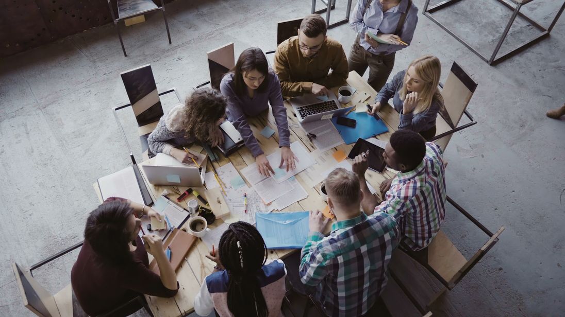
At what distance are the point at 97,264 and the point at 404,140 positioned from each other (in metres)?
1.71

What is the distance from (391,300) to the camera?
113 inches

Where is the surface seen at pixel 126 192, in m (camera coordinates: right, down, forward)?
(-0.96, 0.21, 2.41)

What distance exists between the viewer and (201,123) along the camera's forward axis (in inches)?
96.3

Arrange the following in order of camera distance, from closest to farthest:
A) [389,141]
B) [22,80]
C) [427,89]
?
[389,141]
[427,89]
[22,80]

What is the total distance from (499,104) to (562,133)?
65 centimetres

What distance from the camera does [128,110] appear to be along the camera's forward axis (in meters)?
4.02

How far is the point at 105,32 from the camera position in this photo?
4.73 metres

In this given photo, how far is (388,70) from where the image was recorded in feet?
11.8

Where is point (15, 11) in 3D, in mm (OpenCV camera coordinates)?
(-2821, -1562, 4141)

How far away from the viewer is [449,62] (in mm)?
4543

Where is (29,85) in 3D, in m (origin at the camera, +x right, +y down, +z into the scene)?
(-2.69, -0.78, 4.16)

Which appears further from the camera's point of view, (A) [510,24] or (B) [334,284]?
(A) [510,24]

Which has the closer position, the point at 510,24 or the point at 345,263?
the point at 345,263

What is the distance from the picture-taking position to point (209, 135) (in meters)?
2.57

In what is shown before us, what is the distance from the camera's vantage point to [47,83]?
420 cm

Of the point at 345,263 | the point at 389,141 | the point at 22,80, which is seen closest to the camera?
the point at 345,263

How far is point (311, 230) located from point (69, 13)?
4017 mm

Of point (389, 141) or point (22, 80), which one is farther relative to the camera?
point (22, 80)

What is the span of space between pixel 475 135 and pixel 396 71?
3.67 feet

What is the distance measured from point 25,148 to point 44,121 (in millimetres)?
341

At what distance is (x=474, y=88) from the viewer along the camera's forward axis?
8.89 ft

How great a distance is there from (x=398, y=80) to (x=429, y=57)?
31 centimetres
